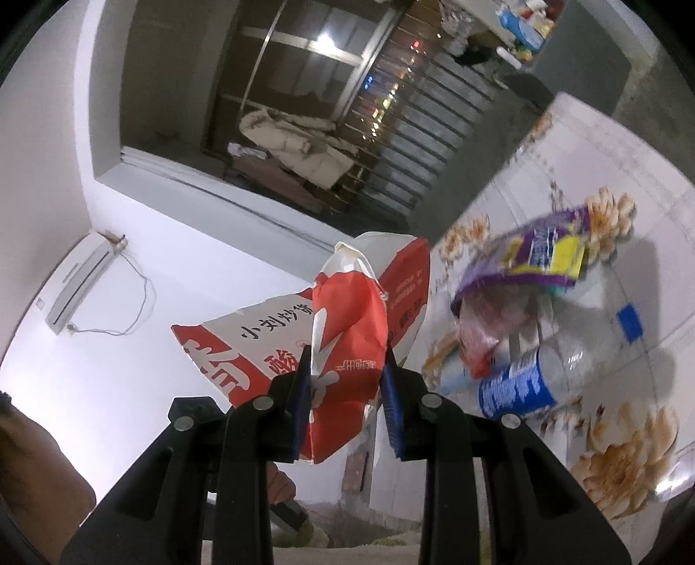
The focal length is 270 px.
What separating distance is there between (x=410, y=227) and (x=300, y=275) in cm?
144.9

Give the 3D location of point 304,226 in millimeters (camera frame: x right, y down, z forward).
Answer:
(-234, -359, 1540)

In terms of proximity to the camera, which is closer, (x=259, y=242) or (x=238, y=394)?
(x=238, y=394)

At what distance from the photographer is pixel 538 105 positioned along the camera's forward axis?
2.336 feet

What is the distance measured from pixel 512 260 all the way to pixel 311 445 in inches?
9.24

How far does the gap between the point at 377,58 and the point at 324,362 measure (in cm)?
245.2

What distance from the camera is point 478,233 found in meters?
0.446

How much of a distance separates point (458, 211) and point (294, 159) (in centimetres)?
123.5

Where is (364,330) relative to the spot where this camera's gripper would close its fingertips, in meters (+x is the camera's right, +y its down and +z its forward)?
(0.007, -0.018, -0.020)

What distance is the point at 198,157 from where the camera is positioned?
2.220m

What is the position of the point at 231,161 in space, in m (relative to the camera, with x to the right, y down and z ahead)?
(-0.996, -1.106, 2.032)

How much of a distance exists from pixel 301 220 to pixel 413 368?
122.9 centimetres

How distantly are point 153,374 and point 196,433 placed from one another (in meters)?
1.620

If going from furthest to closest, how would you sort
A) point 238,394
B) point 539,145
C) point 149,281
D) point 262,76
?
1. point 262,76
2. point 149,281
3. point 539,145
4. point 238,394

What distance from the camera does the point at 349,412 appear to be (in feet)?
0.382

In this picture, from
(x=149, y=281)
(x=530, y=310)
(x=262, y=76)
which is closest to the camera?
(x=530, y=310)

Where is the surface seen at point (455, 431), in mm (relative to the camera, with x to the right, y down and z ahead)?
(31, 41, 63)

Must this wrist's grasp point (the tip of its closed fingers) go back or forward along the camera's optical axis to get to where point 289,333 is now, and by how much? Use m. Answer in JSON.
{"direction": "forward", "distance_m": 0.038}

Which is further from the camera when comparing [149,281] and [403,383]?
[149,281]

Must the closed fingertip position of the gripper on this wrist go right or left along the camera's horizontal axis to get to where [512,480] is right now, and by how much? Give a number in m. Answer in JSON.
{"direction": "right", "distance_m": 0.040}

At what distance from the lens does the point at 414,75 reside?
5.422ft

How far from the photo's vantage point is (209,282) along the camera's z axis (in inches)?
62.78

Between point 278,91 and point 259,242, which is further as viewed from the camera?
point 278,91

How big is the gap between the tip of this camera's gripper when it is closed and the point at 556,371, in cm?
22.6

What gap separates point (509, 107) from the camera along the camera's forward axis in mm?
1310

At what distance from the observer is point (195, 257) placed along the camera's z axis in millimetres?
1460

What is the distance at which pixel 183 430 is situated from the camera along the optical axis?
6.1 centimetres
